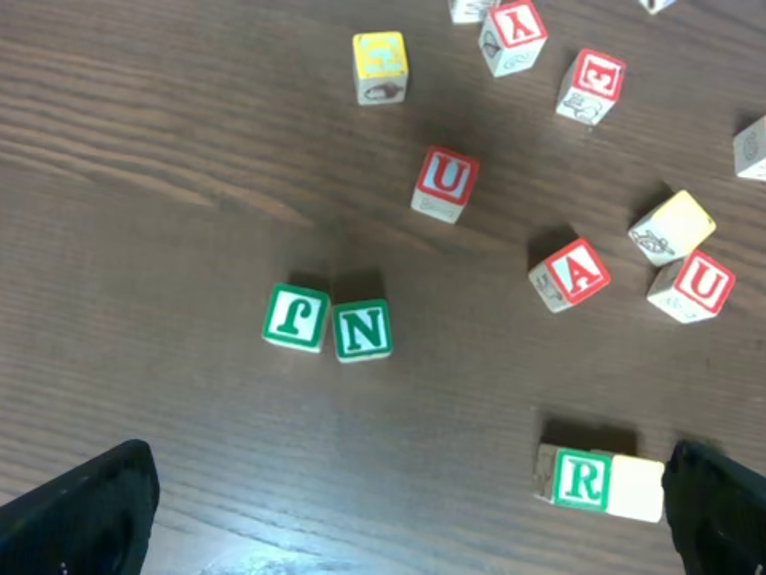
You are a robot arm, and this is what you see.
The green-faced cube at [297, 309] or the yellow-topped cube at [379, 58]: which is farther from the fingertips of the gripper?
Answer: the yellow-topped cube
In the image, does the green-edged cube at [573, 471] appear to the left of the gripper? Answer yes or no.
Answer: no
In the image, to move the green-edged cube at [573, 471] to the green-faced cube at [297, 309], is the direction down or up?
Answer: up
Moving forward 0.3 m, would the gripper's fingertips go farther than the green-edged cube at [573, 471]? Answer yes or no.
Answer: yes
